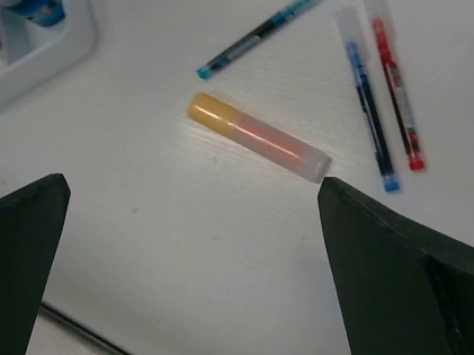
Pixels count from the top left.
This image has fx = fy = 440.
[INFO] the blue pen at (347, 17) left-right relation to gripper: right
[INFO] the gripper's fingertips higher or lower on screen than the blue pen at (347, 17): lower
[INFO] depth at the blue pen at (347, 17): 0.339 metres
